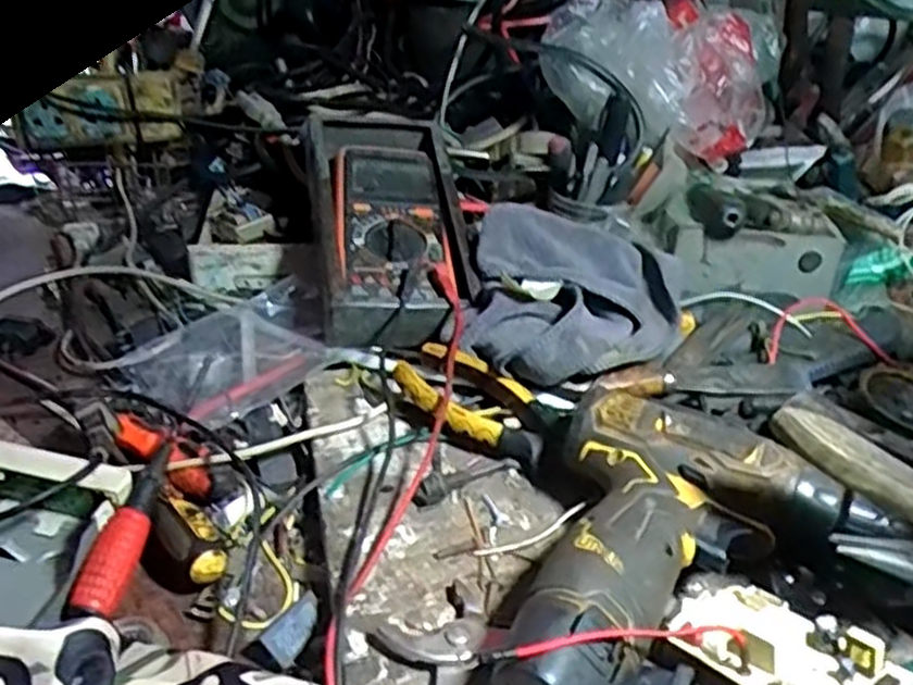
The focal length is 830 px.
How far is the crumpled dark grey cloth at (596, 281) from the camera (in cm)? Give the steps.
Opposite edges: (464, 318), (678, 318)
True size ≈ 14.0 cm
Size in pixels = 678 - 464 = 214 px
Depth = focal length × true size / size in pixels = 830 × 14.0 / 214 = 54.3 cm
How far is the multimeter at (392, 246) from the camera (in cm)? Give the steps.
Opposite edges: (392, 123), (392, 347)
True size ≈ 16.2 cm
Size in pixels = 347 - 123 = 224 px
Depth = focal length × true size / size in pixels = 830 × 16.2 / 224 = 60.0 cm
